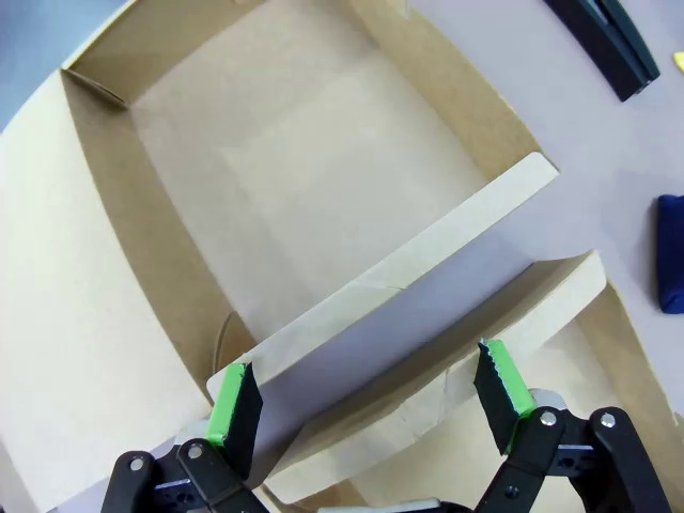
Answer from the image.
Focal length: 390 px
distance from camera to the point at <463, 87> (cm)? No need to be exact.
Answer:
19cm
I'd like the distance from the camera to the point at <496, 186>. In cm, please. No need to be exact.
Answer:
15cm
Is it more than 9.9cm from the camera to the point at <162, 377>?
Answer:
yep
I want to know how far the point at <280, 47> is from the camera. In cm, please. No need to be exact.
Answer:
26cm
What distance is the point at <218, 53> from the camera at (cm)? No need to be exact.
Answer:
26cm
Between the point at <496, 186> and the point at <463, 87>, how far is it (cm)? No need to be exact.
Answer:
7cm
